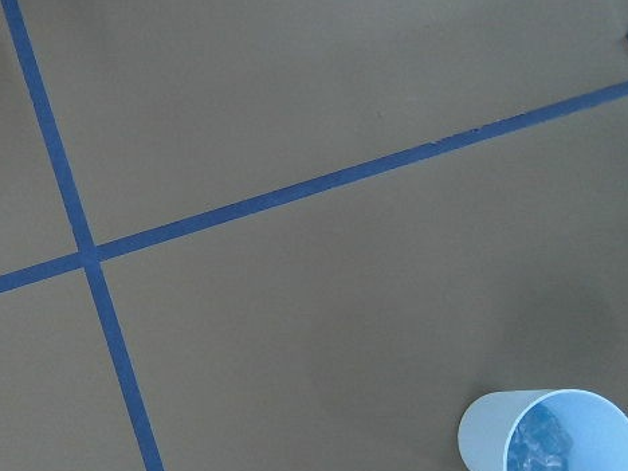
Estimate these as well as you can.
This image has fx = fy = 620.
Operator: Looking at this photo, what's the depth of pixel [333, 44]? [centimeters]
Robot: 41.8
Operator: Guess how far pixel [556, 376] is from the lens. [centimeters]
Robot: 41.4
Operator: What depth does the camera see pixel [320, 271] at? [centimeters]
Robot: 39.6
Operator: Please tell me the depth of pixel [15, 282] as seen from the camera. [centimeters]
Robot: 36.2
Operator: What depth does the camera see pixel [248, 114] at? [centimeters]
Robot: 40.1
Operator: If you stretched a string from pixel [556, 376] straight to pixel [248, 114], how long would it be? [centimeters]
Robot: 26.1
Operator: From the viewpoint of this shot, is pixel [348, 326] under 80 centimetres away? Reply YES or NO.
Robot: YES
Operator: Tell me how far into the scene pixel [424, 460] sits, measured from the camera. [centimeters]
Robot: 39.2
